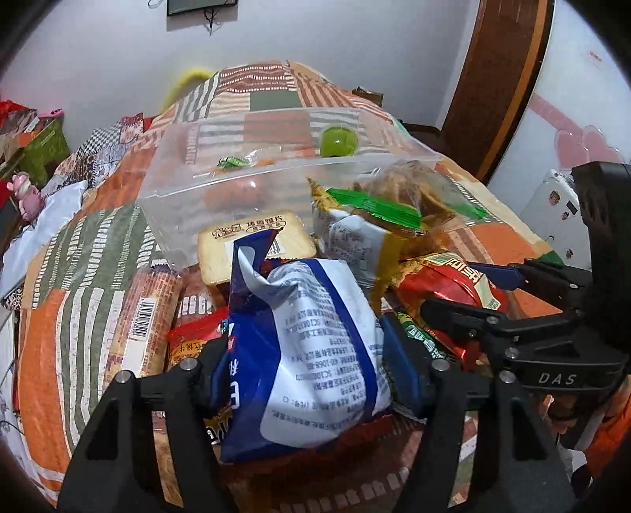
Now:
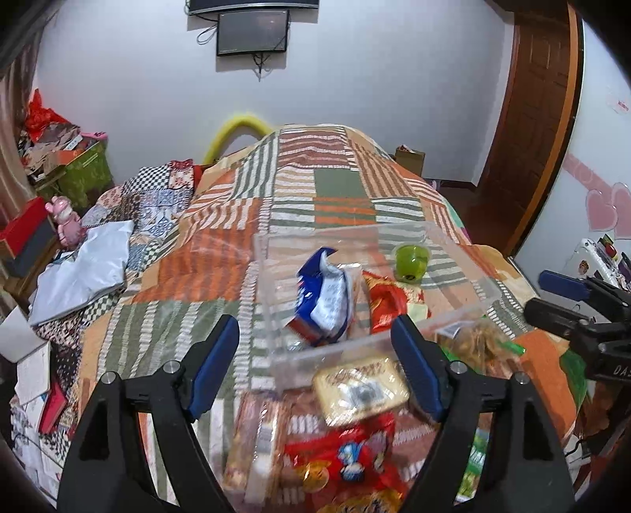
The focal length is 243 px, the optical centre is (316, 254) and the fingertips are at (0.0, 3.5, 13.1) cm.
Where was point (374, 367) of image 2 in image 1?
[272, 221]
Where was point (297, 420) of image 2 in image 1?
[189, 301]
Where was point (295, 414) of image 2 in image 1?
[190, 294]
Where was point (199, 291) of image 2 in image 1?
[122, 198]
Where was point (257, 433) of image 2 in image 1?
[136, 309]
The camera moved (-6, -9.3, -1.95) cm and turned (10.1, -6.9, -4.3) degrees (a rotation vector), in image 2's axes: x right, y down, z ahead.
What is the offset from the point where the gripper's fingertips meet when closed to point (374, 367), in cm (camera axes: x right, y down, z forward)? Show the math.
In image 1: (272, 221)
Lens distortion: too large to triangulate
Depth by eye: about 19.0 cm
Right of the camera: about 5.0 cm
Down from the camera: about 9.7 cm
From the fingertips = (right, down, depth) - fingertips = (5.0, 9.7, 19.0) - (0.0, 3.5, 13.1) = (5.0, 6.2, 5.9) cm
Between the fingers? no
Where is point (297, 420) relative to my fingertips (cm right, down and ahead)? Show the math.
In image 1: (189, 301)
Lens distortion: too large to triangulate
Depth by eye: about 17.9 cm
Right of the camera: about -1.7 cm
Down from the camera: about 14.8 cm
From the fingertips = (right, down, depth) - fingertips = (-1.7, 14.8, 17.9) - (0.0, 3.5, 13.1) = (-1.7, 11.3, 4.8) cm
Between the fingers? no
